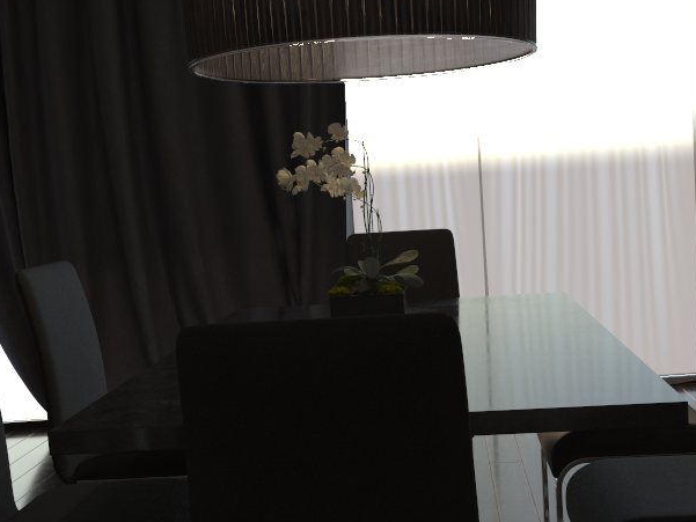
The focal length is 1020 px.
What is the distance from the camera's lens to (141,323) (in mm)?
4783

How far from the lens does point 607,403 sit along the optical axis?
1616 millimetres

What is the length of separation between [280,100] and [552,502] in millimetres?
2366

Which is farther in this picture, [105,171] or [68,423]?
[105,171]

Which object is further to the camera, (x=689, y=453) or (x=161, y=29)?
(x=161, y=29)

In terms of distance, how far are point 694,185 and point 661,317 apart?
689 mm

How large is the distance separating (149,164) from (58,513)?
2981mm

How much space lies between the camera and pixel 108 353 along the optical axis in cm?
484

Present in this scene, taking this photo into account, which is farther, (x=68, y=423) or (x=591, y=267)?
(x=591, y=267)

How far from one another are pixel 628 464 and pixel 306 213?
290 centimetres

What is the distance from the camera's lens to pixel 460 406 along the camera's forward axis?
1329 mm

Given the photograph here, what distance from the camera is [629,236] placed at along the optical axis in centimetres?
514

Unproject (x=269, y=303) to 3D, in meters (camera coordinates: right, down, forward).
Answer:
(-0.38, 0.21, 4.98)

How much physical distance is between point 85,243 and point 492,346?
119 inches

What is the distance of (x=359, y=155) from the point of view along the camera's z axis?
16.6ft

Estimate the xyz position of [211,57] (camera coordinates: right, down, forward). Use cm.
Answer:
(-28, -42, 214)

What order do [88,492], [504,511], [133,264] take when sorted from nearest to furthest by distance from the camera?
[88,492], [504,511], [133,264]

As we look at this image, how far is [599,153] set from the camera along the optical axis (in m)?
5.10

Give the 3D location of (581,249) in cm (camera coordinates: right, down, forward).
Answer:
(118, -6, 510)

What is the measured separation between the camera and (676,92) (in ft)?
16.6

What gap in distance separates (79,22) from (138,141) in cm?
61

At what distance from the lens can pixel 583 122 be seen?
505 cm

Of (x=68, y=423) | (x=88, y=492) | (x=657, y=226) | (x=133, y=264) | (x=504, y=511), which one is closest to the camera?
(x=68, y=423)
